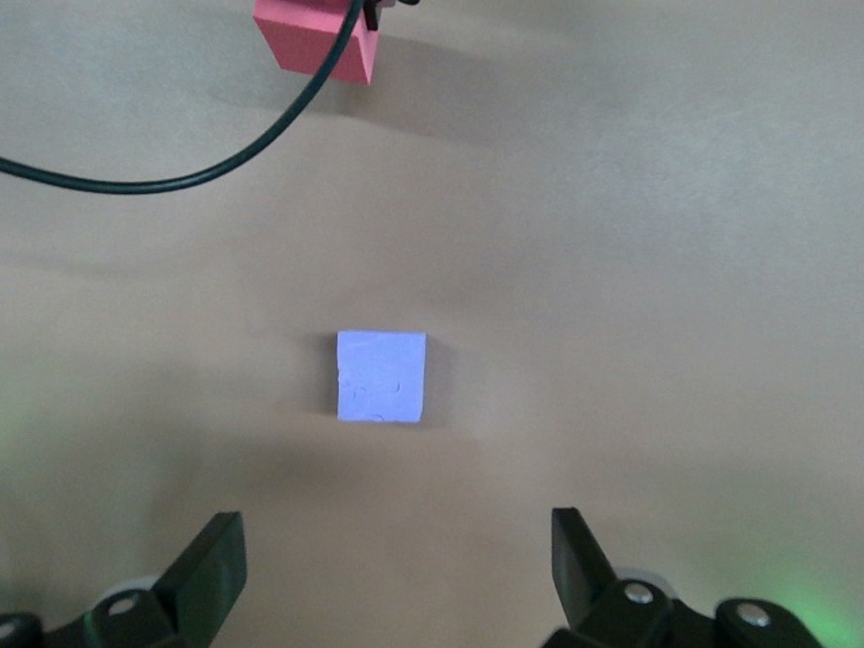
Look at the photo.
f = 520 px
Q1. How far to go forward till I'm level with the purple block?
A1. 199 mm

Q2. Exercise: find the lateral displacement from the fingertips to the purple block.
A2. 26 mm to the left

